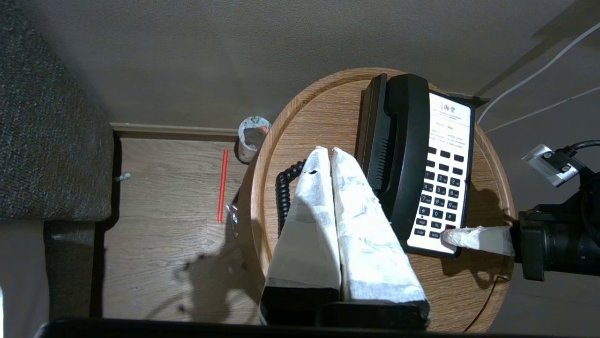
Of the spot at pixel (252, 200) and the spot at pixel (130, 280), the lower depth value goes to the spot at pixel (252, 200).
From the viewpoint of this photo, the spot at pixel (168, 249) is 86.9 centimeters away.
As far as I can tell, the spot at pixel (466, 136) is 40.7 centimeters from the camera.
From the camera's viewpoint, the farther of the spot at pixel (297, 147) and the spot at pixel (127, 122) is the spot at pixel (127, 122).
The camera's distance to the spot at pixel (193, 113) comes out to 80.7 centimeters.
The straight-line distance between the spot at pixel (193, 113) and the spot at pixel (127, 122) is 19.7 centimeters.
